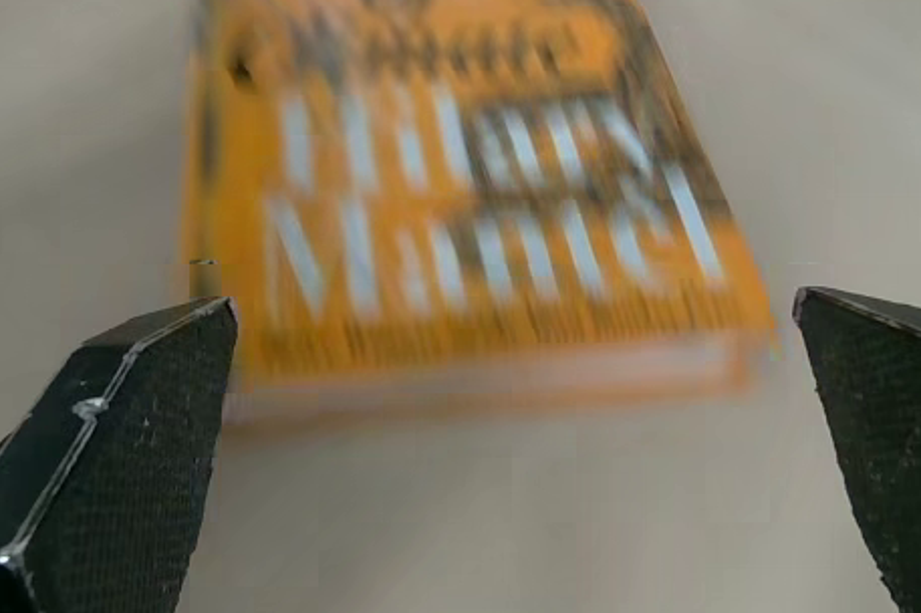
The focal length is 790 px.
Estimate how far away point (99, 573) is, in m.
0.07
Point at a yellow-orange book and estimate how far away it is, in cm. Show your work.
Position in the image: (458, 206)
Opposite edges: (190, 144), (685, 115)
Apparent size = √((685 − 190)² + (144 − 115)²) = 496 px
True size ≈ 15.8 cm
Depth = focal length × true size ÷ apparent size = 790 × 15.8 ÷ 496 = 25.2 cm
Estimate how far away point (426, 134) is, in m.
0.25
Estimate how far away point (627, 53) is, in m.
0.28
